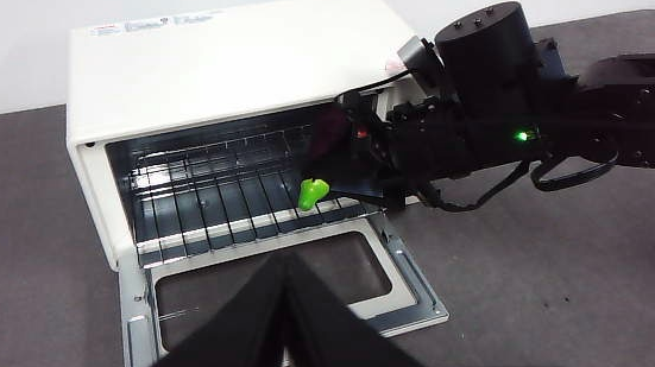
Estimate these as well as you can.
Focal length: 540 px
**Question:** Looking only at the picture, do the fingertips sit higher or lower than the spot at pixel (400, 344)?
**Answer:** Higher.

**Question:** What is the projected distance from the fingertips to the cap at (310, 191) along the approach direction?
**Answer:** 14.4 in.

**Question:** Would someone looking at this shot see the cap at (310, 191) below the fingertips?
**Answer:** No.

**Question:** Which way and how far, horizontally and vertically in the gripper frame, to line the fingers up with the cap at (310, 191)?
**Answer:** 1.0 in to the right, then 5.4 in down.

